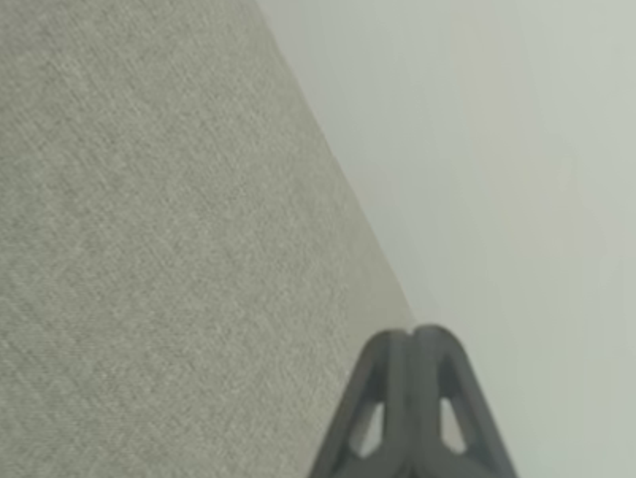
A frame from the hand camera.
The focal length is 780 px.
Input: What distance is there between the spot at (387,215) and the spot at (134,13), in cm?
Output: 39.9cm
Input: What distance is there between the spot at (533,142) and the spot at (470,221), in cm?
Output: 8.9cm
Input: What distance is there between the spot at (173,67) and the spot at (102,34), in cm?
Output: 3.9cm
